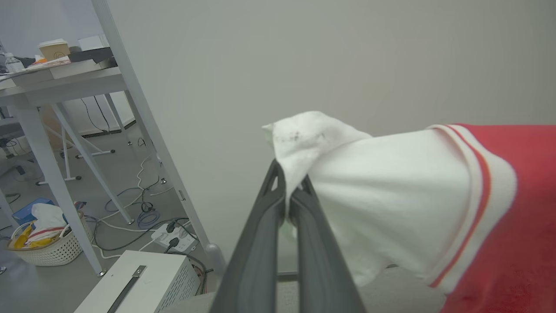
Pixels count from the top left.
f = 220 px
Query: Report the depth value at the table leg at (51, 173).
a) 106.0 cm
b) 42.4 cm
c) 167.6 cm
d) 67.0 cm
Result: d
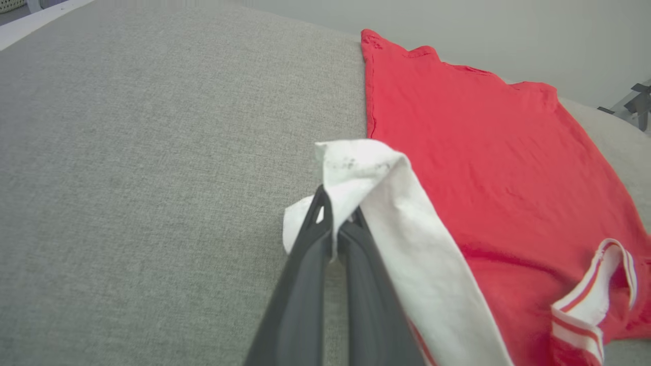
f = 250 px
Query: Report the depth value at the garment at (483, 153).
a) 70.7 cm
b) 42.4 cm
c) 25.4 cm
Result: c
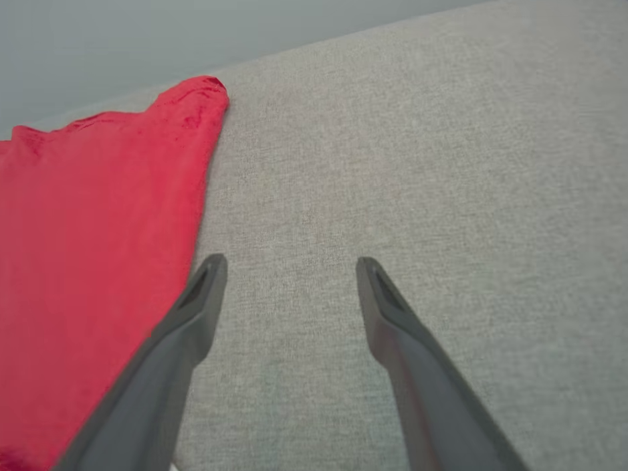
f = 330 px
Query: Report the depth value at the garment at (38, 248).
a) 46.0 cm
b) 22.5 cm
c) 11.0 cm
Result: b
